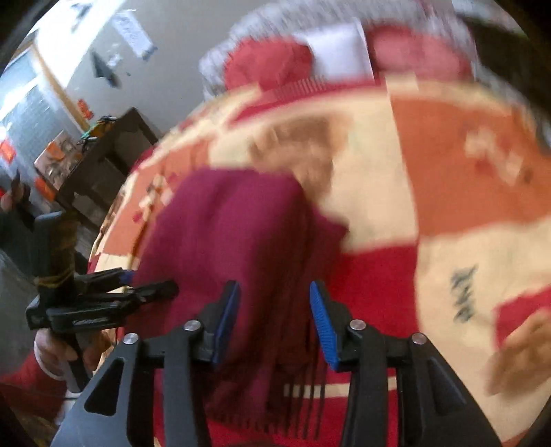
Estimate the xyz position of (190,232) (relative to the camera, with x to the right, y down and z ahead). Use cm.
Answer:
(-8.5, 0.2, 20.1)

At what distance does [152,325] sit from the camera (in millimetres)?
172

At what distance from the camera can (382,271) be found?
0.175 metres

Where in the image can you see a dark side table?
[100,158]

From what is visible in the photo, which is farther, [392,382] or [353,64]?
[353,64]

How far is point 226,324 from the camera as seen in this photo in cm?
8.3

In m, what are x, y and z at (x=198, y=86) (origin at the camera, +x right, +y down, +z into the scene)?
(-0.542, -1.014, 1.165)

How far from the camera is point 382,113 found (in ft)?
0.773

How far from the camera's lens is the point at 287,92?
38.8 centimetres

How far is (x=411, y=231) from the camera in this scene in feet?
0.579

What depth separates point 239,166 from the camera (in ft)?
1.029

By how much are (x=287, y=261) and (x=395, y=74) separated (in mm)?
778

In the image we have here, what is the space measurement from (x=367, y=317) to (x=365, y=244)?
0.228 ft

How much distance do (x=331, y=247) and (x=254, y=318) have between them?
9.6cm

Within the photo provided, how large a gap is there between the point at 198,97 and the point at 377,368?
167.6 centimetres

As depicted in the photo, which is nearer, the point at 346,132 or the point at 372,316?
the point at 372,316

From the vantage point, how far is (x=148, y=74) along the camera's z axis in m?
1.053
